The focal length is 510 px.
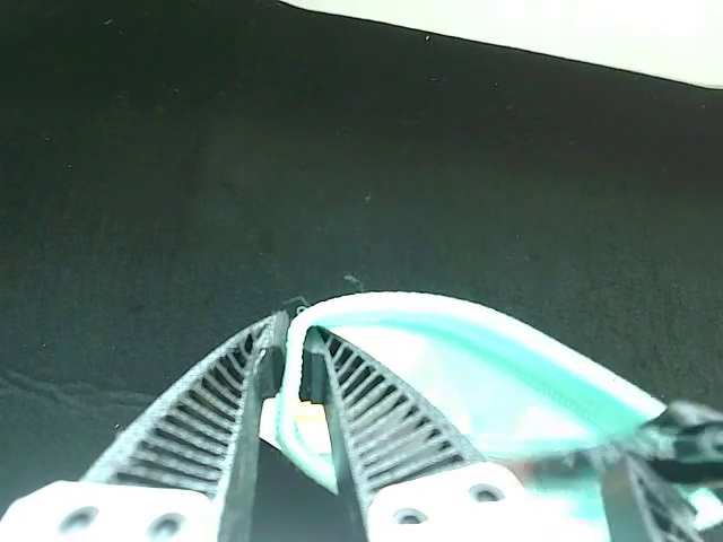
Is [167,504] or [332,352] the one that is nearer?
[167,504]

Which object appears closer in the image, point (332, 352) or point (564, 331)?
point (332, 352)

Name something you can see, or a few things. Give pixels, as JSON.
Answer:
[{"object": "pouch", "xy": [475, 333]}]

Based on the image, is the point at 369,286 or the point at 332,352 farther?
the point at 369,286

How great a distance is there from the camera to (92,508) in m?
0.070

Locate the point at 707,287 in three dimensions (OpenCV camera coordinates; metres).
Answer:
(0.186, 0.012, 0.268)

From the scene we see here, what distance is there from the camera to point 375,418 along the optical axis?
0.317ft

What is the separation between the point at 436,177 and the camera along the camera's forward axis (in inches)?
11.45

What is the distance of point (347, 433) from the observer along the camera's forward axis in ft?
0.308

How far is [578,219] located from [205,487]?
9.98 inches

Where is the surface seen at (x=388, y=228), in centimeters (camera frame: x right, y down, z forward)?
(2.2, -2.0, 28.8)

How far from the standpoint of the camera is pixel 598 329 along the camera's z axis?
0.269 metres

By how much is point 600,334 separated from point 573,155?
0.099 m

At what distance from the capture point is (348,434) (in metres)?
0.094

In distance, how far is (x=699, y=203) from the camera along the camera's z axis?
0.903 feet

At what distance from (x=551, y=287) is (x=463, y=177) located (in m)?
0.076

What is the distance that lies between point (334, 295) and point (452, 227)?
7.5cm

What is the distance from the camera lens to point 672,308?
0.879 feet
